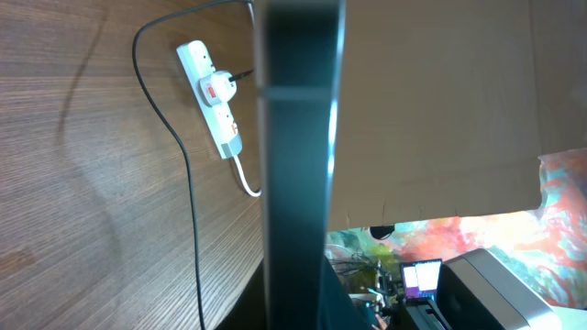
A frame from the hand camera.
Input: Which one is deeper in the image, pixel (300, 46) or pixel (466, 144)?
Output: pixel (466, 144)
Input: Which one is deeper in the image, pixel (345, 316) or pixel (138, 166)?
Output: pixel (138, 166)
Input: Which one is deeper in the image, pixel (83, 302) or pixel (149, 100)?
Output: pixel (149, 100)
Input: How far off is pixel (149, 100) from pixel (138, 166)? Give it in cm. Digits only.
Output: 9.4
